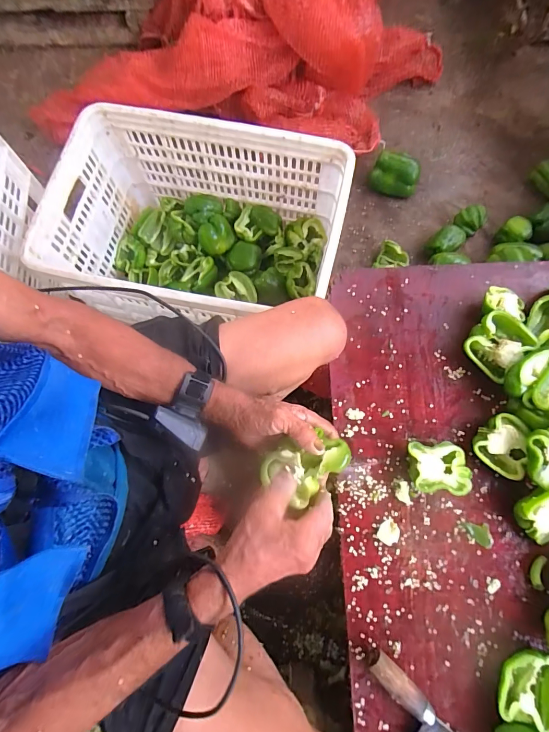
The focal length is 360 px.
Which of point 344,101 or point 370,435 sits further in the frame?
point 344,101

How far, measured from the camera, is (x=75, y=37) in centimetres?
123.1

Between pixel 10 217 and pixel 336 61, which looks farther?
pixel 336 61

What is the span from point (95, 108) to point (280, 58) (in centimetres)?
73.3

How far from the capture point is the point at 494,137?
117.9 cm

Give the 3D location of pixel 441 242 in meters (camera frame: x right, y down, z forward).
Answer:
(0.420, -0.311, 0.918)

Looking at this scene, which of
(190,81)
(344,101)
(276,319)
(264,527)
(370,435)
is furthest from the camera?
(344,101)

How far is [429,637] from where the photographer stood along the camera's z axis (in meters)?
0.486

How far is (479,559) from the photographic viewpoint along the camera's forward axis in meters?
0.498

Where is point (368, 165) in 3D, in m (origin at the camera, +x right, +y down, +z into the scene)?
(0.293, -0.622, 1.132)

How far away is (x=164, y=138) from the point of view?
0.764 meters

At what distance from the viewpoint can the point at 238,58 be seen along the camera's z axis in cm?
106.8

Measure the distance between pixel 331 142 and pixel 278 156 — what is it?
0.114 metres

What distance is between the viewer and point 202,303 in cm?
57.9

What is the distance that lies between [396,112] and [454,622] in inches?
61.49

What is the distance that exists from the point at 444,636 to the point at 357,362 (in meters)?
0.385

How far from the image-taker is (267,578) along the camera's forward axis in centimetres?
36.0

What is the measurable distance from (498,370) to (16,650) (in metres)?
0.652

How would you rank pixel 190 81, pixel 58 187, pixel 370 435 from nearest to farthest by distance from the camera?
1. pixel 370 435
2. pixel 58 187
3. pixel 190 81

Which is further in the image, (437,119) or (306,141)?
(437,119)

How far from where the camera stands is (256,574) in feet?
1.165

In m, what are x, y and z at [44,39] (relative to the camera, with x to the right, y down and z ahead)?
(-0.768, -1.088, 1.215)

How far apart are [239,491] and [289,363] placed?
405 mm
